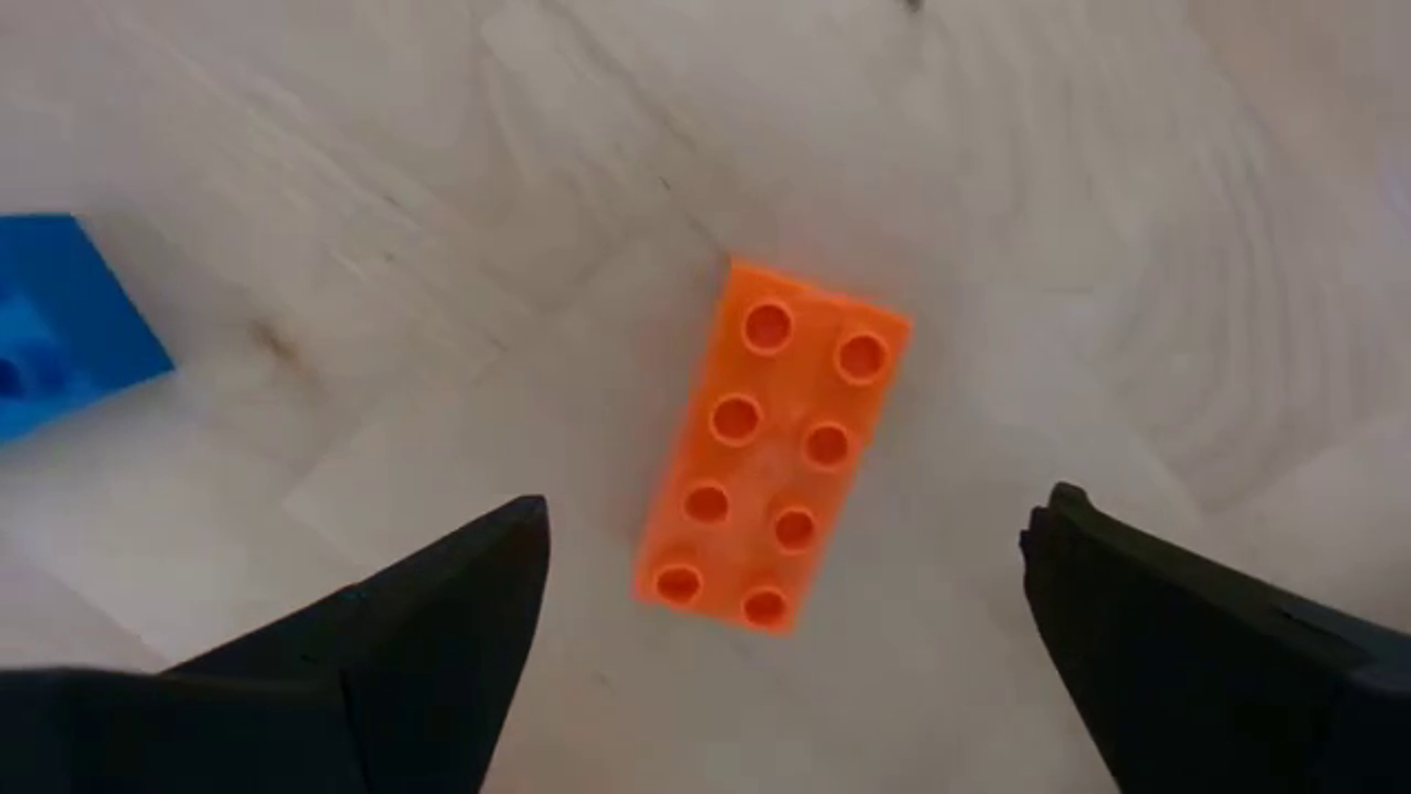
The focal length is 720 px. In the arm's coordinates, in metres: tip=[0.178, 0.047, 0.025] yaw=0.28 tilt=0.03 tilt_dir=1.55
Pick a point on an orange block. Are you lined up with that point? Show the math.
Orange block: pixel (770, 477)
Going straight down, the gripper lands at: (773, 493)
Gap right in the picture ≈ -0.001 m
Gap up in the picture ≈ 0.003 m
Picture right, in the arm's axes = (cos(yaw), sin(yaw)) = (cos(0.28), sin(0.28)) = (0.961, 0.276)
Picture up, in the arm's axes = (-sin(yaw), cos(yaw)) = (-0.276, 0.961)
Move = gap right * picture right + gap up * picture up = -0.001 * (0.961, 0.276) + 0.003 * (-0.276, 0.961) = (-0.002, 0.003) m
Target = tip + move = (0.178, 0.047) + (-0.002, 0.003) = (0.176, 0.050) m
Length of the move = sqrt((-0.002)^2 + 0.003^2) = 0.004 m
Lined up (within 0.02 m)? 0.004 < 0.02, so yes
